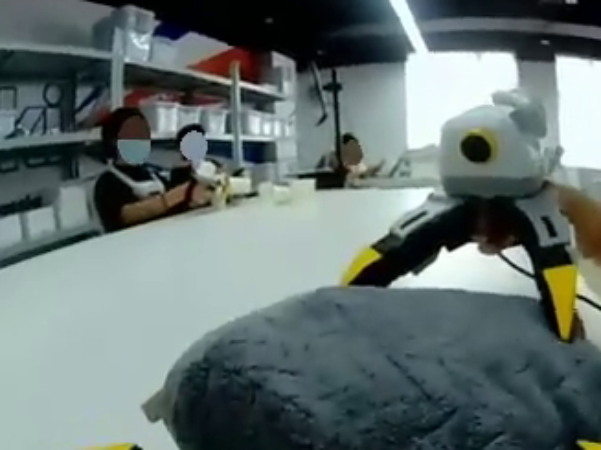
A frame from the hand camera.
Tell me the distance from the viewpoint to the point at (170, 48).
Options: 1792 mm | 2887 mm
2887 mm
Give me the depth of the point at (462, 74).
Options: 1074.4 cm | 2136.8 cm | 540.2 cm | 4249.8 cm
540.2 cm
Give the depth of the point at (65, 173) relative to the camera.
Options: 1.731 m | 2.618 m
2.618 m
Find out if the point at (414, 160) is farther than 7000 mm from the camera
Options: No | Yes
No
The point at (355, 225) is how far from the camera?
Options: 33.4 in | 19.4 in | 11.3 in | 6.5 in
33.4 in
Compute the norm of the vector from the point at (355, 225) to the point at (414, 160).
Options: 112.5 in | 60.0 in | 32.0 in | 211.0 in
112.5 in
